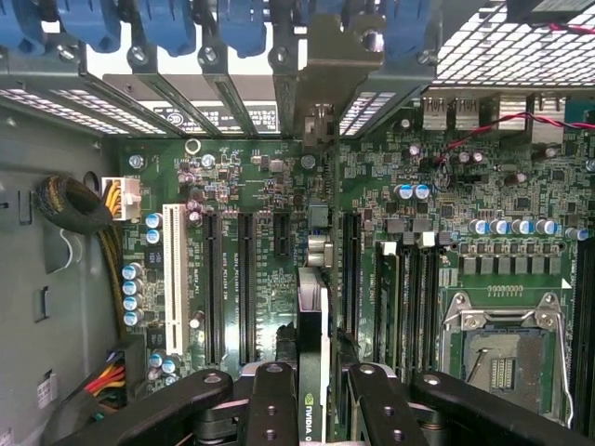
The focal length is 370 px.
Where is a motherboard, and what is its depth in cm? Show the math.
Location: (447, 265)
Opposite edges: (133, 267), (576, 276)
Apparent span = √((576 − 133)² + (276 − 267)²) = 443 px
True span ≈ 26.8 cm
Depth = focal length × true span ÷ apparent span = 370 × 26.8 ÷ 443 = 22.4 cm
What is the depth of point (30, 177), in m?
0.151
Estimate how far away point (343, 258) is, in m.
0.217
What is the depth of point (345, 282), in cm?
21.8
